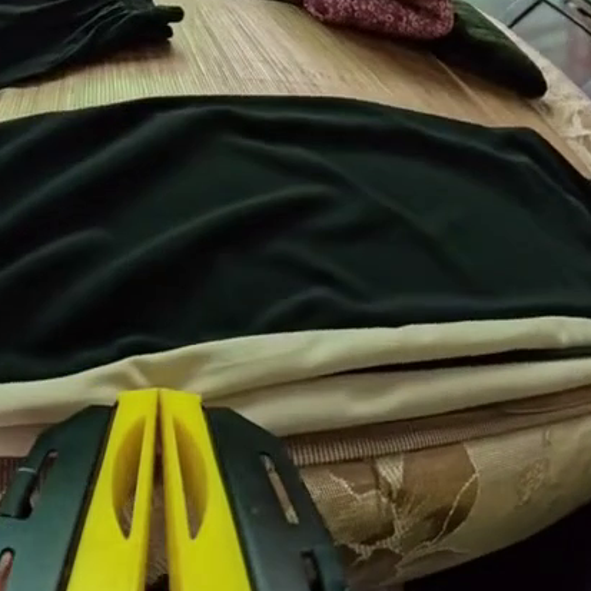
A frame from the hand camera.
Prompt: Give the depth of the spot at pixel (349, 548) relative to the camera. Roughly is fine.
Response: Somewhere near 8 in.

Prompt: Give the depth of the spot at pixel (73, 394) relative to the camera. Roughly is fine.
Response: Somewhere near 6 in.

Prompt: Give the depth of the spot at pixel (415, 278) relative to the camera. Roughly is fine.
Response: Somewhere near 11 in.

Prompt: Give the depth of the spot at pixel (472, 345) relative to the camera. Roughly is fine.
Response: Somewhere near 10 in.

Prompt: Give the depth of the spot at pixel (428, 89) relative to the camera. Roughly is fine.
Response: Somewhere near 24 in.

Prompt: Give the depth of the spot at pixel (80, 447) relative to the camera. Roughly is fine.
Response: Somewhere near 3 in.

